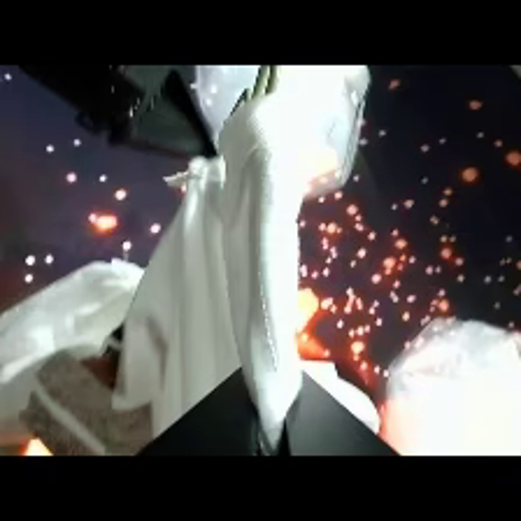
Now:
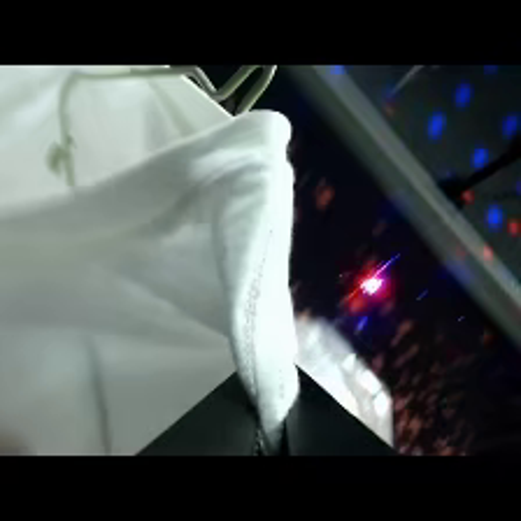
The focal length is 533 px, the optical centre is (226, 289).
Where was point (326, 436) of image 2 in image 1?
on the gripper
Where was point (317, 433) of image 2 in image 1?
on the gripper
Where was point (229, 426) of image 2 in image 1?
on the gripper
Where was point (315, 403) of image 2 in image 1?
on the gripper
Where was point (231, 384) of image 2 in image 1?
on the gripper
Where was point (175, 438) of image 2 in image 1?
on the gripper
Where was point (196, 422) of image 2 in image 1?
on the gripper
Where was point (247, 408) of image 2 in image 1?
on the gripper
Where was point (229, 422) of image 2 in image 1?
on the gripper
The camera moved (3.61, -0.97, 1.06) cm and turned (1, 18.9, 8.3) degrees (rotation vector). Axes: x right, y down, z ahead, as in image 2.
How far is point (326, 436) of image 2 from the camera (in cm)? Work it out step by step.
In image 1: it moves with the camera, so can't triangulate
Depth by eye ≈ 11.1 cm
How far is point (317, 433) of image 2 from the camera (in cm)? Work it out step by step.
In image 1: it moves with the camera, so can't triangulate
Depth by eye ≈ 11.2 cm
